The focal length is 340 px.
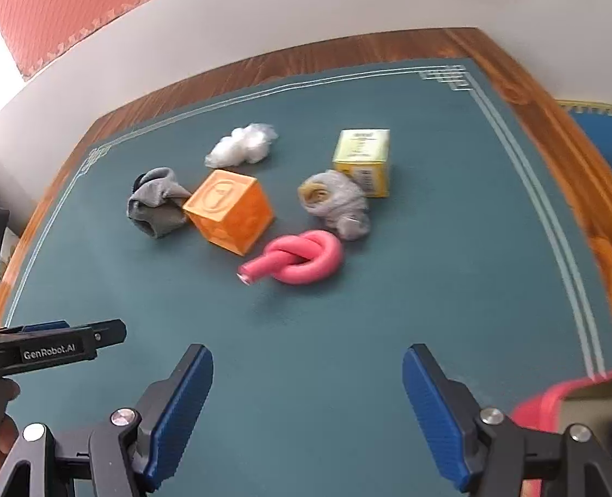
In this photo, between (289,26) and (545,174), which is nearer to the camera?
(545,174)

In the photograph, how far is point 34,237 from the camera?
484mm

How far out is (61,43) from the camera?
0.575 meters

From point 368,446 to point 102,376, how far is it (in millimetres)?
261

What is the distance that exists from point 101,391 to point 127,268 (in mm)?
147

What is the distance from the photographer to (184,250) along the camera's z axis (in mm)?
341

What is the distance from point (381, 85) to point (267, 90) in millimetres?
190

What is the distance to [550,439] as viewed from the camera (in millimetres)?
61

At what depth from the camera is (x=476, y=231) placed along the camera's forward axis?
266 millimetres

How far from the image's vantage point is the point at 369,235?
29.1 cm

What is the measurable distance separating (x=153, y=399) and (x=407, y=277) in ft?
0.718

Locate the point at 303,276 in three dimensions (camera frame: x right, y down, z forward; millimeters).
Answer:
(-2, 22, 266)

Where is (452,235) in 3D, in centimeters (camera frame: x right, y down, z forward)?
(12.6, -1.2, 26.9)

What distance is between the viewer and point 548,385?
6.95 inches

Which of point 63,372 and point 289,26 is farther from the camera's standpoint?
point 289,26

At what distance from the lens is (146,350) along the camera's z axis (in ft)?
0.915

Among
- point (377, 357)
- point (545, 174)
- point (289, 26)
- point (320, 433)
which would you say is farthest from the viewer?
point (289, 26)

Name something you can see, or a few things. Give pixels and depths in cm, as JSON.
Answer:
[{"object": "orange cube", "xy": [231, 210], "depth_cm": 28.1}, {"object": "pink knotted tube", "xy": [299, 259], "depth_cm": 28.0}, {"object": "counter", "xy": [368, 408], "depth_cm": 20.7}, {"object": "white wad", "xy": [242, 145], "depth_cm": 37.4}, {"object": "grey sock", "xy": [154, 208], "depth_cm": 33.5}, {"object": "yellow box", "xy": [363, 160], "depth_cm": 28.4}]
